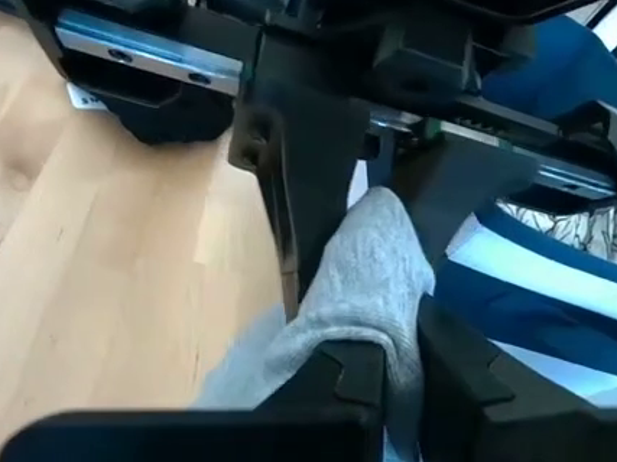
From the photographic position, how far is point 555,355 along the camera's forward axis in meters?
0.302

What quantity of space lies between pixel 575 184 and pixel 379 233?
0.248 ft

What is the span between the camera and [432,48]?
0.108 meters

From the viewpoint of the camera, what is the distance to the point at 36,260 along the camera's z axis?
0.375 m

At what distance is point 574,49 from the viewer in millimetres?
507

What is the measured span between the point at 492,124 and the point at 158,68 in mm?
91

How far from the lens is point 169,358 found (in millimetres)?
370

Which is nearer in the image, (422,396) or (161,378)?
(422,396)

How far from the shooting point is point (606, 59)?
0.489 m

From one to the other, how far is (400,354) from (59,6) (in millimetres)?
105

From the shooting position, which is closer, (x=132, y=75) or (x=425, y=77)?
(x=425, y=77)

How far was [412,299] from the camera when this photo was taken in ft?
0.307

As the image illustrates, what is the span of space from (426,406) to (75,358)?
0.328 metres

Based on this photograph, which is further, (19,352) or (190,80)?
(19,352)

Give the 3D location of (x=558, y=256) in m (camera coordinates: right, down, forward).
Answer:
(0.117, 0.012, 0.210)

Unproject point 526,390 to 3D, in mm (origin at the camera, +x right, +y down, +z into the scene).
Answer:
(29, 21, 60)

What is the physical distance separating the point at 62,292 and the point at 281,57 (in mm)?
325

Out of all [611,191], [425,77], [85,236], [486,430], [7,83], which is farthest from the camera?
[7,83]

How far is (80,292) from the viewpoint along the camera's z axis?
373mm

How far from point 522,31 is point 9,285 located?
1.227ft

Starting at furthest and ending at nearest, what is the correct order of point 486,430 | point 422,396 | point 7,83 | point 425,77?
point 7,83, point 425,77, point 422,396, point 486,430

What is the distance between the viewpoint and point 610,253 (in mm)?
385

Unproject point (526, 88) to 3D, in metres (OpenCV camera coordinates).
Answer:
(0.260, -0.169, 0.540)
